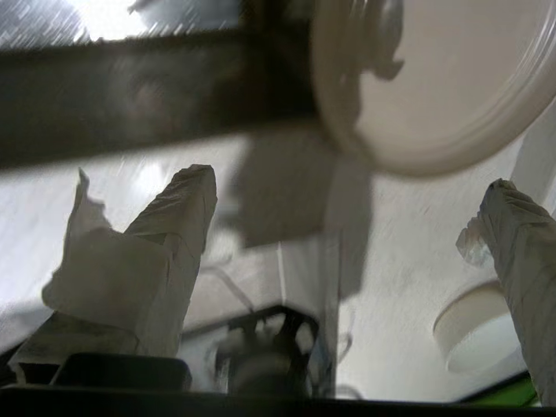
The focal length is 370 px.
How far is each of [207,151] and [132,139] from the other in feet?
0.154

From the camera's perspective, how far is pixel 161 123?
9.91 inches

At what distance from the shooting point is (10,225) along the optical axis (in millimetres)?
247

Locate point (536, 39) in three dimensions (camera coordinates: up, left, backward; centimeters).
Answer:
(11.5, -17.6, -23.6)

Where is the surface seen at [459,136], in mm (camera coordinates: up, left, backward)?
(55, -138, -272)

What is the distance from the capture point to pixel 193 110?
0.842 ft

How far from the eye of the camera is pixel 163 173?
0.257 meters

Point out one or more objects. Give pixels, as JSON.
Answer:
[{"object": "sink", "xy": [116, 97]}, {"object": "counter", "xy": [421, 244]}, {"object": "plate", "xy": [451, 86]}]

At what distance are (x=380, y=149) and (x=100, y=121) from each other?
0.186 metres

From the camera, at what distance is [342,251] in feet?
1.066

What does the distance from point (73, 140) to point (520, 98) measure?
30.7 centimetres

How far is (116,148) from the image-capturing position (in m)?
0.253

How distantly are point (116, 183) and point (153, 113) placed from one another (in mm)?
52

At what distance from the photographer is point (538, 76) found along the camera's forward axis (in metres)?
0.245

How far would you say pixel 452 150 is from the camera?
0.273m
